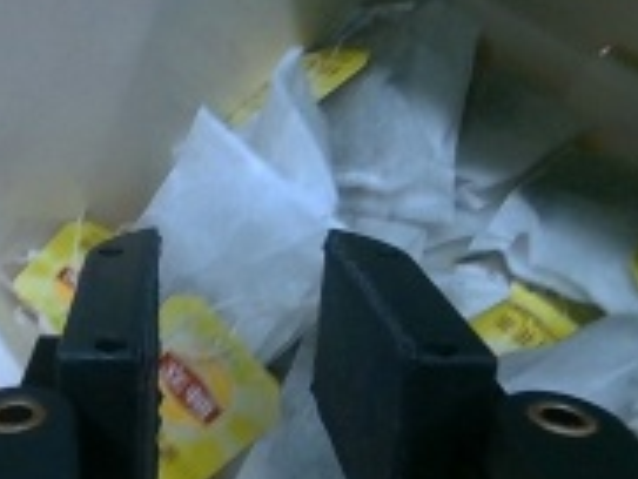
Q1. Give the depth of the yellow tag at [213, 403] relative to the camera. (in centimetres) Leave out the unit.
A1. 13.4

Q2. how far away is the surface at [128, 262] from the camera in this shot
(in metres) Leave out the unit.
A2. 0.094

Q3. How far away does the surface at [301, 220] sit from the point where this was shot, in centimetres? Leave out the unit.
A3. 14.3

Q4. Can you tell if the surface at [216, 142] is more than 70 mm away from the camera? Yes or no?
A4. yes

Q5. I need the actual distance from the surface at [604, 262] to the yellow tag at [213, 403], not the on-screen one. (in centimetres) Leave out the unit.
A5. 8.0

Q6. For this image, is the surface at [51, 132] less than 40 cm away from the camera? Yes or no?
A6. yes

